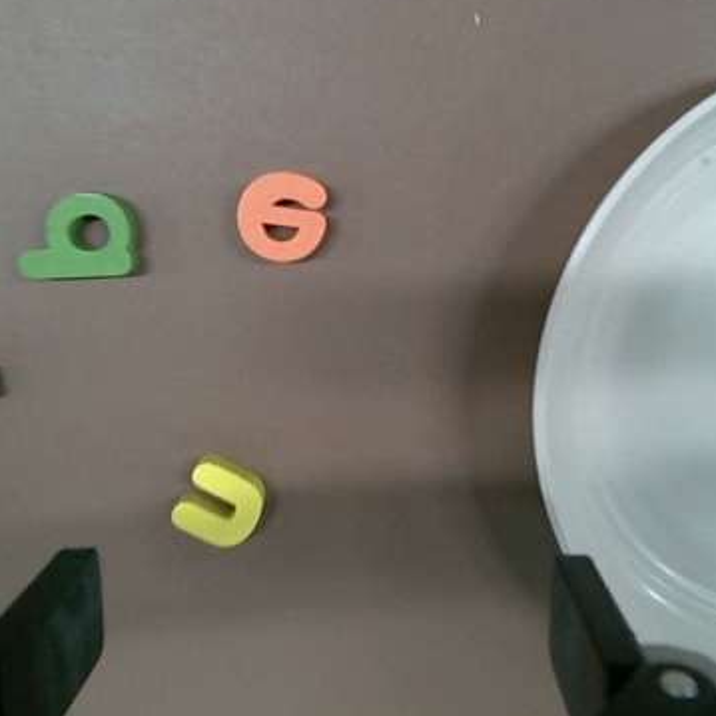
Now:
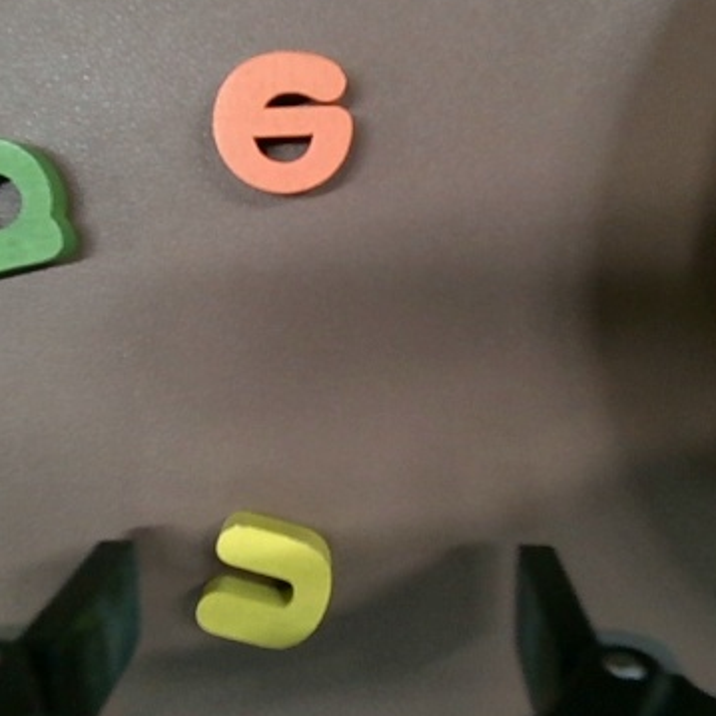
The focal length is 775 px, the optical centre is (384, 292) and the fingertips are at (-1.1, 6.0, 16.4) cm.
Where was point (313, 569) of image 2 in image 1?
[251, 499]
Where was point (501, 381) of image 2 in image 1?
[397, 400]
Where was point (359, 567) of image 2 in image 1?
[284, 503]
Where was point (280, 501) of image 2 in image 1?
[238, 452]
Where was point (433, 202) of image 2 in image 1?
[372, 280]
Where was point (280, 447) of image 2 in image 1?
[244, 418]
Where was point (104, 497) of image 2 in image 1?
[127, 428]
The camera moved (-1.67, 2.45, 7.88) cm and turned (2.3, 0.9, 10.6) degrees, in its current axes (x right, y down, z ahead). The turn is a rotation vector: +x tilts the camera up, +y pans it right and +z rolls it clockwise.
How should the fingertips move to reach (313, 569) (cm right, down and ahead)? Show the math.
In image 1: (251, 499)
Lens distortion: small
With the camera's turn undone = (251, 499) rotated by (-2.3, -0.9, -10.6) degrees = (281, 556)
Shift in x = 281 - 313 = -32 px
Pixels from centre = 281 - 384 = -103 px
Depth = (focal length × move right - pixels from centre × move ahead) / shift = (775 × (-1.67) - (-103) × 7.88) / (-32) = (-1294.25 - (-811.64)) / (-32) = -482.61 / (-32) = 15.1 cm
Right of the camera = (x - centre x) × depth / focal length = (313 - 384) × 15.1 / 775 = -1.4 cm
Down from the camera = (y - centre y) × depth / focal length = (569 - 292) × 15.1 / 775 = 5.4 cm
From the fingertips = (right, down, depth) - fingertips = (-1.4, 5.4, 15.1) - (-1.1, 6.0, 16.4) = (-0.3, -0.6, -1.3) cm
Would the fingertips close on that exact spot? yes
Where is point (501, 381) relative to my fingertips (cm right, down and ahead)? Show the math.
In image 1: (397, 400)
Lens distortion: small
With the camera's turn undone = (397, 400) rotated by (-2.3, -0.9, -10.6) degrees = (408, 429)
Shift in x = 408 - 501 = -93 px
Pixels from centre = 408 - 384 = 24 px
Depth = (focal length × move right - pixels from centre × move ahead) / shift = (775 × (-1.67) - 24 × 7.88) / (-93) = (-1294.25 - 189.12) / (-93) = -1483.37 / (-93) = 16.0 cm
Right of the camera = (x - centre x) × depth / focal length = (501 - 384) × 16.0 / 775 = 2.4 cm
Down from the camera = (y - centre y) × depth / focal length = (381 - 292) × 16.0 / 775 = 1.8 cm
From the fingertips = (right, down, depth) - fingertips = (2.4, 1.8, 16.0) - (-1.1, 6.0, 16.4) = (3.5, -4.2, -0.4) cm
Would the fingertips close on that exact spot? no
